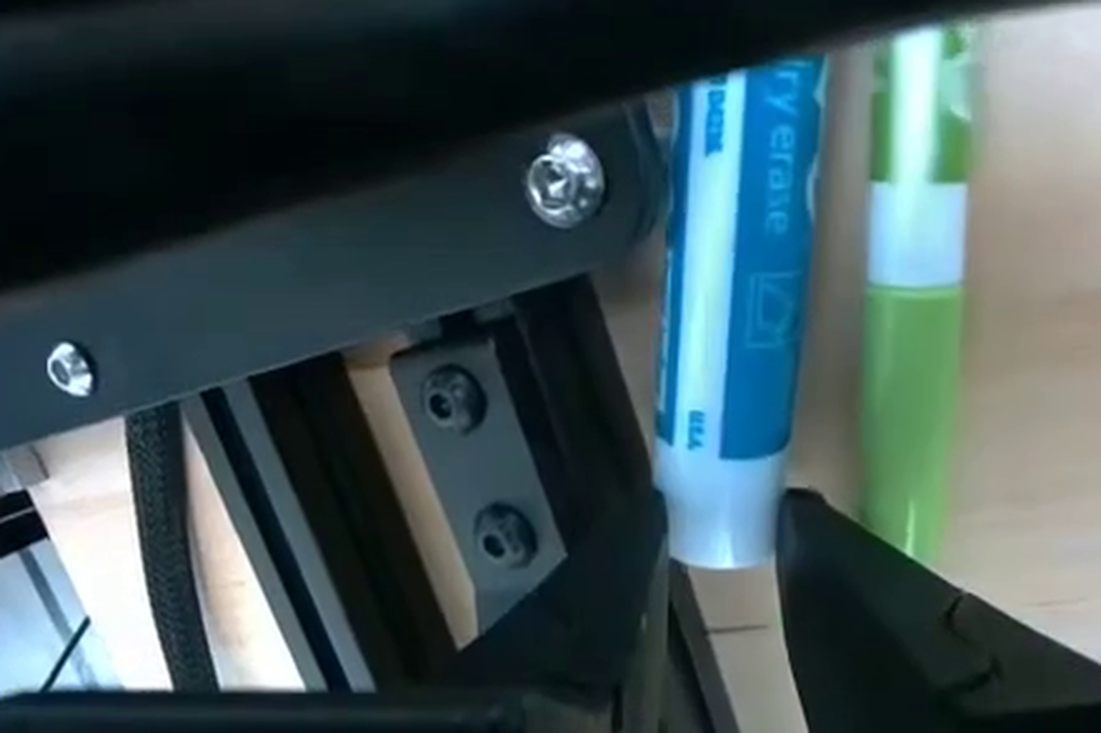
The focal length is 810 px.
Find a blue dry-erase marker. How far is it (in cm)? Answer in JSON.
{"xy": [744, 148], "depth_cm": 8.5}
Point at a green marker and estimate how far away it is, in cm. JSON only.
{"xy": [924, 58], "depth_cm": 8.5}
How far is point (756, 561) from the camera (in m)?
0.102
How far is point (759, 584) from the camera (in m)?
0.124
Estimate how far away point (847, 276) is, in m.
0.103
